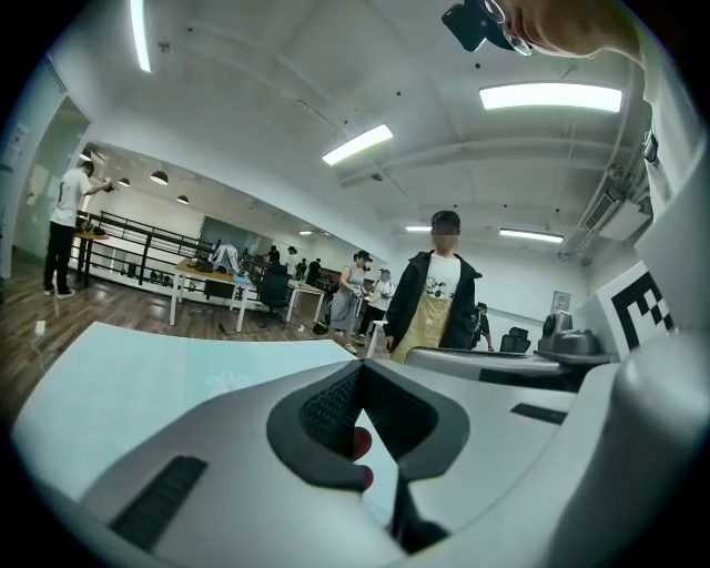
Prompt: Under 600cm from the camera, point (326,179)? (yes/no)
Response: yes

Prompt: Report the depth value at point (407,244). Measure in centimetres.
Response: Roughly 537.4cm from the viewpoint.

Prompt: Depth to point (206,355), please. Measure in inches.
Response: It's about 17.7in away.

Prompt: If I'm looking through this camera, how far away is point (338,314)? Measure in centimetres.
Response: It's about 263.9cm away.

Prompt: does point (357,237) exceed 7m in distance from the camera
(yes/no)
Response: no

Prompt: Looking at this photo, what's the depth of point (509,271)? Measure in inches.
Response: Roughly 133.2in.

